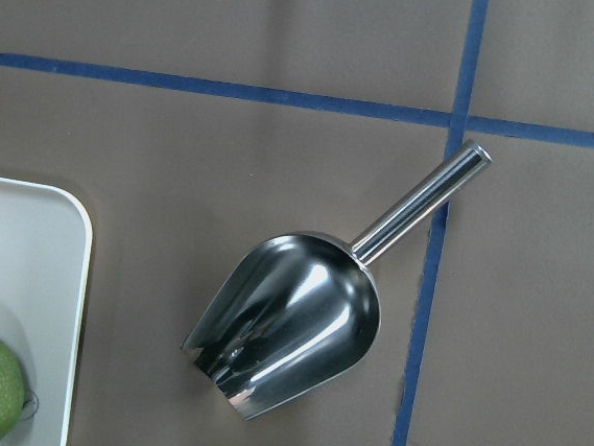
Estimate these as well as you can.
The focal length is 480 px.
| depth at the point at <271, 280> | 12.3 inches. |
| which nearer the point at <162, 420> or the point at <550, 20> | The point at <550, 20>. |
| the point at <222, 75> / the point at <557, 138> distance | 9.1 inches. |
